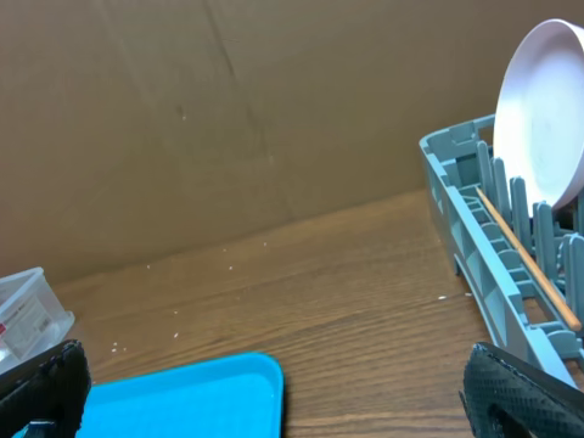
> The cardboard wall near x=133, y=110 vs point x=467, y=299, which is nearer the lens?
Point x=467, y=299
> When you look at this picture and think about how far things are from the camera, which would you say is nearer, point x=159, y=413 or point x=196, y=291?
Point x=159, y=413
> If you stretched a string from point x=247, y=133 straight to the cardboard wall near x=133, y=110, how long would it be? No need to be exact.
184 mm
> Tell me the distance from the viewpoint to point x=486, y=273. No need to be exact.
288 mm
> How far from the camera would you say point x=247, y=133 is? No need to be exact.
608 mm
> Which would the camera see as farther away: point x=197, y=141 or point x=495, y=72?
Point x=197, y=141
